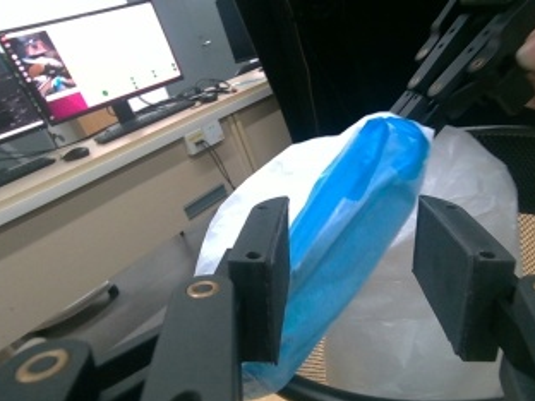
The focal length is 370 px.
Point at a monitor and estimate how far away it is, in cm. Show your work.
Position in the image: (90, 59)
Opposite edges: (25, 84), (172, 53)
Apparent size = √((172 − 25)² + (84 − 53)²) = 150 px
True size ≈ 60.0 cm
Depth = focal length × true size / apparent size = 370 × 60.0 / 150 = 148.0 cm
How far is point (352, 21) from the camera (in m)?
1.358
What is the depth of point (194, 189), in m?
1.568
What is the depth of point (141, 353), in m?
0.072
